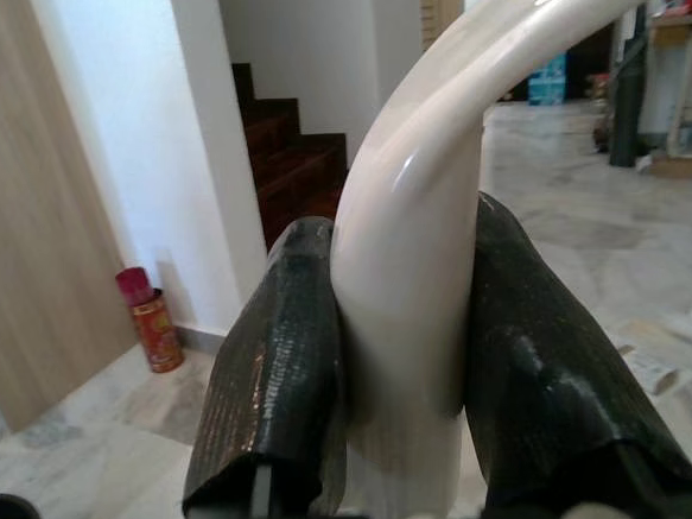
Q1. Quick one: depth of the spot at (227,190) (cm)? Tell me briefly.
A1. Roughly 109.5 centimetres from the viewpoint.

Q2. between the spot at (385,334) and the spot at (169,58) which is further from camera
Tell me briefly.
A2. the spot at (169,58)

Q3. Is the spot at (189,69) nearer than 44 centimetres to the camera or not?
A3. No

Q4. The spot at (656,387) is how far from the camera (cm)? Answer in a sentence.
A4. It's about 106.4 centimetres away.

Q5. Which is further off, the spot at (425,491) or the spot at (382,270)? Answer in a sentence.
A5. The farther one is the spot at (425,491).

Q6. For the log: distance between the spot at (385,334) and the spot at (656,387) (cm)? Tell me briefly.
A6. About 123.5 centimetres, straight-line.

